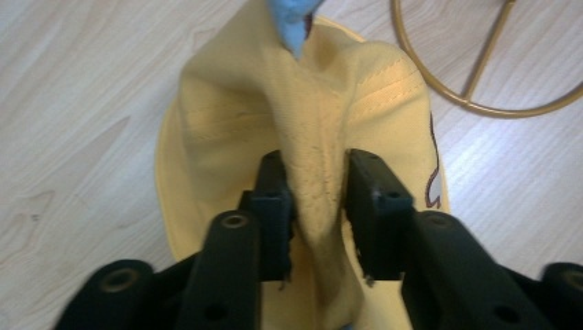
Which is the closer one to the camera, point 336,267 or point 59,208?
point 336,267

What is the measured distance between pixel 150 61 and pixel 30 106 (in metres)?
0.089

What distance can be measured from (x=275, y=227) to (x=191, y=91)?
77mm

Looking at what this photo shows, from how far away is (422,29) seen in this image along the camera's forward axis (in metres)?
0.208

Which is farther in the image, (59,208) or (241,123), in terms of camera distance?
(59,208)

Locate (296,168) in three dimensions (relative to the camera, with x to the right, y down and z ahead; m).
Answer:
(0.001, 0.001, 0.084)

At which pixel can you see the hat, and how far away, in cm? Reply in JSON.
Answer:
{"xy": [227, 117], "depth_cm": 12.6}

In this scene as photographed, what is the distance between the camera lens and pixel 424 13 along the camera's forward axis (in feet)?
0.683

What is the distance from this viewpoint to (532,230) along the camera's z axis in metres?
0.201

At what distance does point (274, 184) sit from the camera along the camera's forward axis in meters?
0.084

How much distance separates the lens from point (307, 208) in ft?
0.275

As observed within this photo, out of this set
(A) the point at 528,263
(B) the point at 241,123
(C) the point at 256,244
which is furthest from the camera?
(A) the point at 528,263

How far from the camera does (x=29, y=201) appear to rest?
0.204 meters

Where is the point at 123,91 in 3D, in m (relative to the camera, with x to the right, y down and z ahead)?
(-0.117, -0.051, 0.206)

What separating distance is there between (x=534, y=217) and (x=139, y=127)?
0.908ft

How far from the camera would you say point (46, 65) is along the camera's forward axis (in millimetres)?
207

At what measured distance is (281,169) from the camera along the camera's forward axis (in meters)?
0.093

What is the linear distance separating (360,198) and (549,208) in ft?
0.638
